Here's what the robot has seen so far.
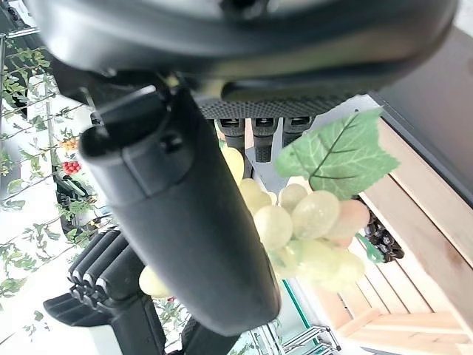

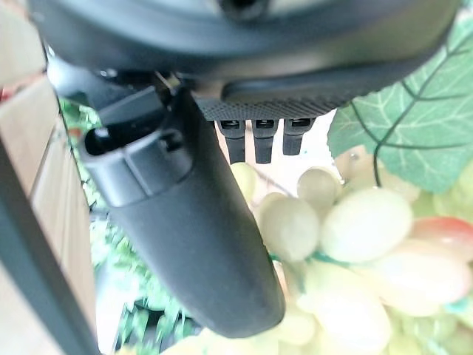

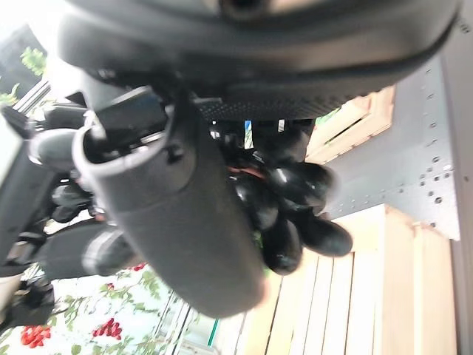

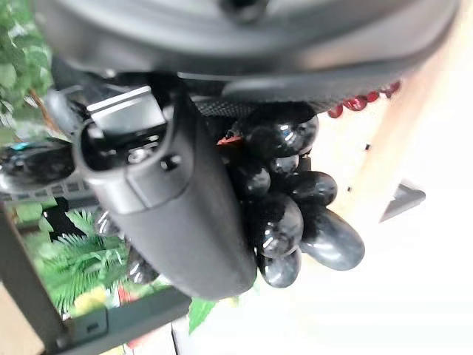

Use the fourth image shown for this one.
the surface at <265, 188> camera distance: 8.2 cm
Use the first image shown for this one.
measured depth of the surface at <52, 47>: 4.9 cm
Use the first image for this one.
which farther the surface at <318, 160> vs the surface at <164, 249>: the surface at <318, 160>
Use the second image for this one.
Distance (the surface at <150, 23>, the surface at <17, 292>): 18.2 cm
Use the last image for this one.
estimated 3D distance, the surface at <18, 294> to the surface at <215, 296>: 13.1 cm
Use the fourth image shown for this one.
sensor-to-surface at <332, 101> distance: 6.9 cm
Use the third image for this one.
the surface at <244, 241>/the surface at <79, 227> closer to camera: the surface at <244, 241>
